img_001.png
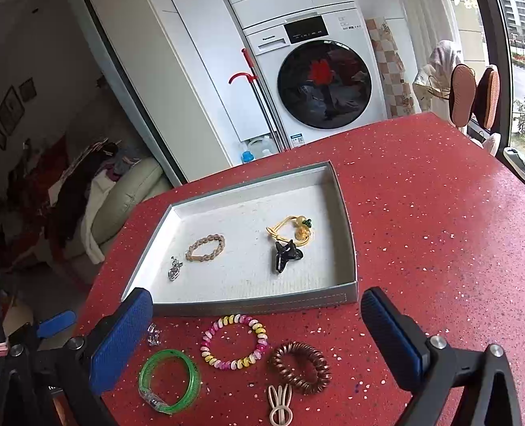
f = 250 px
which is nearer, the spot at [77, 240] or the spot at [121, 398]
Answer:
The spot at [121, 398].
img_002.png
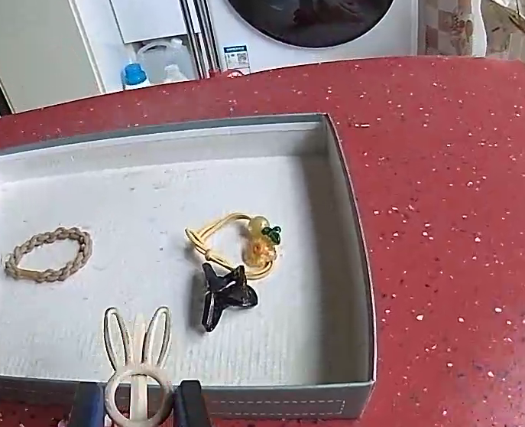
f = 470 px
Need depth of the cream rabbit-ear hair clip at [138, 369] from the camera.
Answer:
11.9 cm.
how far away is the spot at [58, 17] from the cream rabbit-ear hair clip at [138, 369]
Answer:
103.2 cm.
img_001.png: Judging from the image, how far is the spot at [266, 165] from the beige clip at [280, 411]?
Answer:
42.7 cm.
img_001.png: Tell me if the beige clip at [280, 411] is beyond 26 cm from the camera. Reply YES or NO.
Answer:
NO.
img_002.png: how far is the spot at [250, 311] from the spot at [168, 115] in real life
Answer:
24.2 cm.
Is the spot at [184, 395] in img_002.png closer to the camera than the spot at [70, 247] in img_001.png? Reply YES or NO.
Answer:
YES.
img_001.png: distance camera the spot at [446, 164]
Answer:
29.6 cm.
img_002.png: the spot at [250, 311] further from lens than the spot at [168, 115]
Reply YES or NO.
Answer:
NO.
